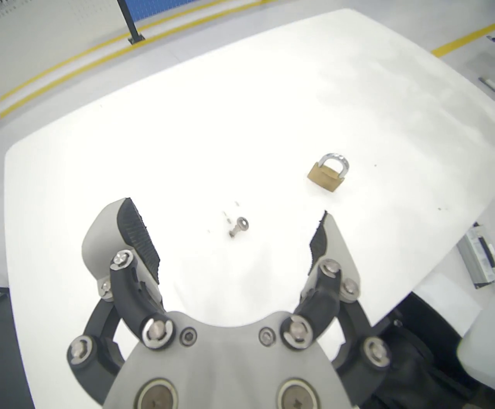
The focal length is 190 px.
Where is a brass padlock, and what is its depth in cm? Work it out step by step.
Location: (320, 174)
Opposite edges: (317, 162), (344, 178)
Size in pixels = sqrt((344 - 317)^2 + (178 - 162)^2) = 31 px
Actual size: about 4.1 cm
Distance from the camera = focal length * actual size / size in pixels = 190 * 4.1 / 31 = 25.1 cm
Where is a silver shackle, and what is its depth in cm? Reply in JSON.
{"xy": [337, 157], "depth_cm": 22.9}
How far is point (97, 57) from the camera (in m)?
1.451
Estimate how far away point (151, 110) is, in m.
0.361
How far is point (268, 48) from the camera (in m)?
0.426
